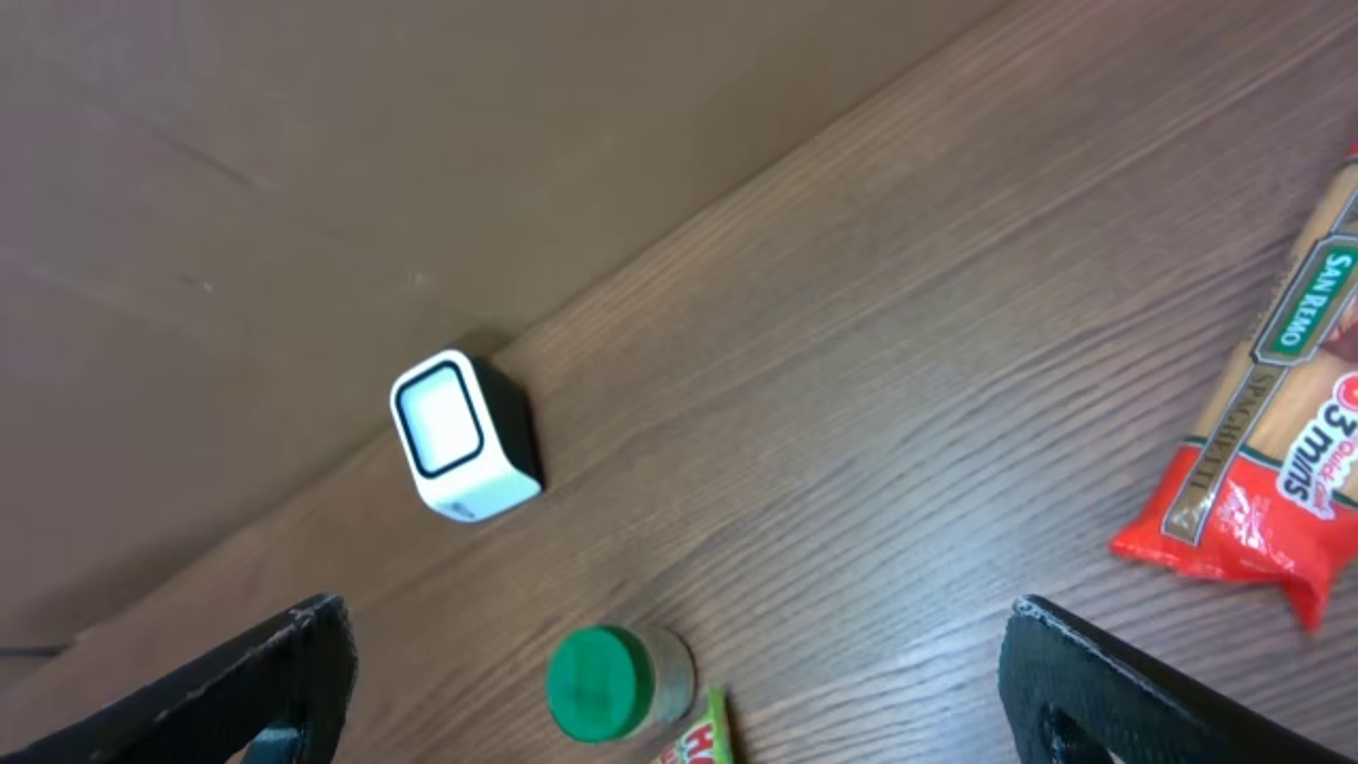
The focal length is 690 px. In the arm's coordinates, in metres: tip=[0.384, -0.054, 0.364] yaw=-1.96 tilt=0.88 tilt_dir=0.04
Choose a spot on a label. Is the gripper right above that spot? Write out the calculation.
Label: at (1322, 455)
Going straight down, the gripper lands at: (954, 630)
Gap right in the picture ~ 0.177 m
Gap up in the picture ~ 0.079 m
Picture right, in the arm's axes = (cos(yaw), sin(yaw)) = (cos(-1.96), sin(-1.96)) = (-0.379, -0.925)
Picture up, in the arm's axes = (-sin(yaw), cos(yaw)) = (0.925, -0.379)
Move = gap right * picture right + gap up * picture up = 0.177 * (-0.379, -0.925) + 0.079 * (0.925, -0.379) = (0.006, -0.194) m
Goal = tip + move = (0.384, -0.054) + (0.006, -0.194) = (0.390, -0.248) m
Distance to move = sqrt(0.006**2 + (-0.194)**2) = 0.194 m
Lined up (within 0.02 m)? 0.194 >= 0.02, so no
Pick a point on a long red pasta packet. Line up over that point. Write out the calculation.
Long red pasta packet: at (1246, 521)
Going straight down, the gripper lands at: (954, 630)
Gap right in the picture ~ 0.141 m
Gap up in the picture ~ 0.050 m
Picture right, in the arm's axes = (cos(yaw), sin(yaw)) = (cos(-1.96), sin(-1.96)) = (-0.379, -0.925)
Picture up, in the arm's axes = (-sin(yaw), cos(yaw)) = (0.925, -0.379)
Move = gap right * picture right + gap up * picture up = 0.141 * (-0.379, -0.925) + 0.050 * (0.925, -0.379) = (-0.007, -0.149) m
Goal = tip + move = (0.384, -0.054) + (-0.007, -0.149) = (0.377, -0.203) m
Distance to move = sqrt((-0.007)**2 + (-0.149)**2) = 0.149 m
Lined up already (within 0.02 m)? 0.149 >= 0.02, so no
